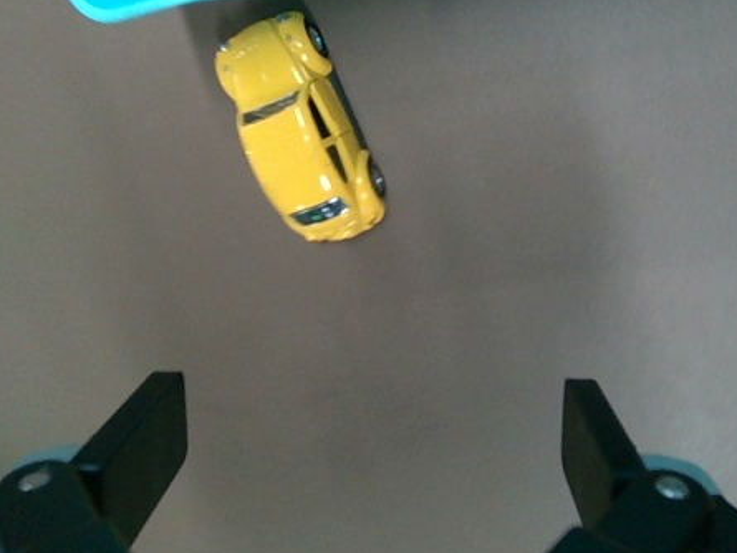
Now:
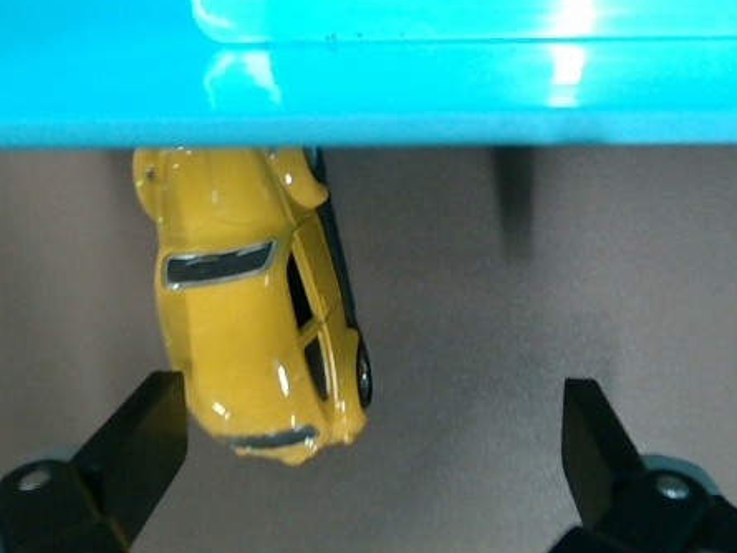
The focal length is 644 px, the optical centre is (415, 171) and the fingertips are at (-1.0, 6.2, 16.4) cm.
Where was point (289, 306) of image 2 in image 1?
[312, 124]
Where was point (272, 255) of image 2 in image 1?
[298, 97]
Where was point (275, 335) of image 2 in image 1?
[306, 142]
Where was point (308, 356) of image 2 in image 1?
[330, 152]
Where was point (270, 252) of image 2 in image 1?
[297, 96]
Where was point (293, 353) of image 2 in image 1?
[319, 151]
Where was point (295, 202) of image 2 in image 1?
[311, 70]
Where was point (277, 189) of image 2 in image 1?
[298, 64]
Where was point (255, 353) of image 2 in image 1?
[297, 155]
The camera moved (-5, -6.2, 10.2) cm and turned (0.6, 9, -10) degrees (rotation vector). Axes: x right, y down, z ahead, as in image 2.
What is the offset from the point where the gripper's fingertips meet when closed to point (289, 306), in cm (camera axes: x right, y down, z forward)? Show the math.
In image 1: (312, 124)
Lens distortion: small
Without the rotation = (312, 124) rotated by (-0.6, -9, 10) degrees = (215, 102)
Shift in y = 102 - 306 = -204 px
Pixels from centre = 102 - 171 = -69 px
Depth = (focal length · move down - pixels from centre · move ahead) / shift = (644 · (-6.2) - (-69) · 10.2) / (-204) = (-3992.8 - (-703.8)) / (-204) = -3289 / (-204) = 16.1 cm
Right of the camera = (x - centre x) · depth / focal length = (289 - 415) · 16.1 / 644 = -3.2 cm
Down from the camera = (y - centre y) · depth / focal length = (306 - 171) · 16.1 / 644 = 3.4 cm
From the fingertips = (right, down, depth) - fingertips = (-3.2, 3.4, 16.1) - (-1.0, 6.2, 16.4) = (-2.2, -2.8, -0.3) cm
Is that point where the fingertips would close? no
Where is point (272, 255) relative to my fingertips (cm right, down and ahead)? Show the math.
In image 1: (298, 97)
Lens distortion: small
Without the rotation = (298, 97) rotated by (-0.6, -9, 10) degrees = (205, 72)
Shift in y = 72 - 255 = -183 px
Pixels from centre = 72 - 171 = -99 px
Depth = (focal length · move down - pixels from centre · move ahead) / shift = (644 · (-6.2) - (-99) · 10.2) / (-183) = (-3992.8 - (-1009.8)) / (-183) = -2983 / (-183) = 16.3 cm
Right of the camera = (x - centre x) · depth / focal length = (272 - 415) · 16.3 / 644 = -3.6 cm
Down from the camera = (y - centre y) · depth / focal length = (255 - 171) · 16.3 / 644 = 2.1 cm
From the fingertips = (right, down, depth) - fingertips = (-3.6, 2.1, 16.3) - (-1.0, 6.2, 16.4) = (-2.6, -4.1, -0.1) cm
Is that point where the fingertips would close? no
